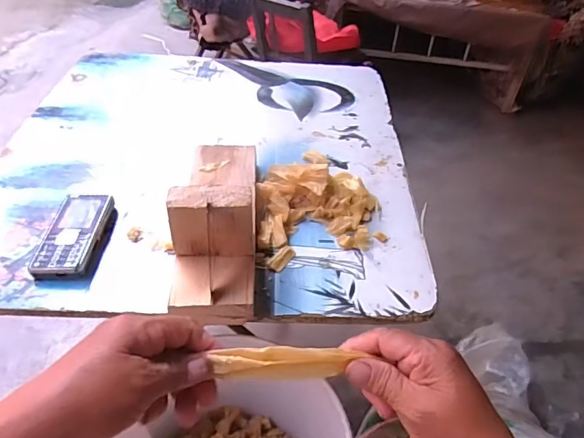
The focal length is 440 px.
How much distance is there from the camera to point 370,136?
71.1 centimetres

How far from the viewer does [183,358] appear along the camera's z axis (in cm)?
30.0

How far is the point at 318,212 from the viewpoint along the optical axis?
22.19 inches

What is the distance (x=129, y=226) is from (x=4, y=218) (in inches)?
5.71

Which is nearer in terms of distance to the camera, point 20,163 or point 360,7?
point 20,163

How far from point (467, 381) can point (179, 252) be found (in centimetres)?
30.7

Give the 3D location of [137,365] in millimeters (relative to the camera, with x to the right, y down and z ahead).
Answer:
(-90, 85, 261)

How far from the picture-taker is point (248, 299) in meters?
0.439

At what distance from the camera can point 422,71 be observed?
80.40 inches

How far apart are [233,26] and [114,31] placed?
868 millimetres

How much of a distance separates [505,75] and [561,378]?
4.213 feet

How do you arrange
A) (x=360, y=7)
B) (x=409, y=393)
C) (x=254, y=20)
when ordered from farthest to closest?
1. (x=360, y=7)
2. (x=254, y=20)
3. (x=409, y=393)

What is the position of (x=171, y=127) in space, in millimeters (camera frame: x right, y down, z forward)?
(-193, -148, 722)

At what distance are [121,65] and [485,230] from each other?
1.016 m

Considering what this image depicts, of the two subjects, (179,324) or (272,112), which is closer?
(179,324)

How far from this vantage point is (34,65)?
195.4 centimetres

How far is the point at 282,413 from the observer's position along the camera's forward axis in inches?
28.52

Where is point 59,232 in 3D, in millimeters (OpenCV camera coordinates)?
(-265, 15, 517)

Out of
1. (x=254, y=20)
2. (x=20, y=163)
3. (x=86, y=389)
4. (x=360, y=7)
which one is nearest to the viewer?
(x=86, y=389)

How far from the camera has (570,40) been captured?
151.4 centimetres

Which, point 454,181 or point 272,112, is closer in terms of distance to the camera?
point 272,112

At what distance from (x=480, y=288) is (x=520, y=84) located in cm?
97.9

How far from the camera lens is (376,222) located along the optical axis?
1.873 feet
